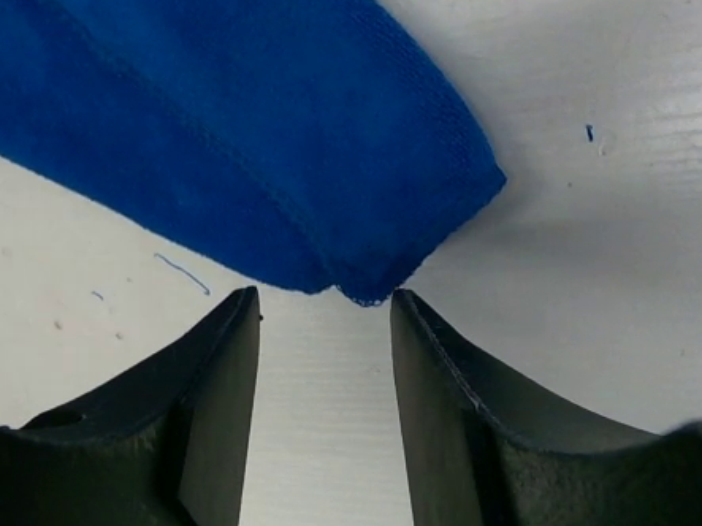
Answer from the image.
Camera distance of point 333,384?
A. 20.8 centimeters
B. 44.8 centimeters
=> A.
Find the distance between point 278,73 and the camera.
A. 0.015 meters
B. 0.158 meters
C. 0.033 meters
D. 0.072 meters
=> B.
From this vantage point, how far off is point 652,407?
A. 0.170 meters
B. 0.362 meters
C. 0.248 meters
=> A.
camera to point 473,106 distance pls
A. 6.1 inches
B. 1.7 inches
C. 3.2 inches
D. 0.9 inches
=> A.
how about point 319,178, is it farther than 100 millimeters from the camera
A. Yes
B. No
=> A.
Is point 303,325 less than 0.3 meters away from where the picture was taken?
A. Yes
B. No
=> A.
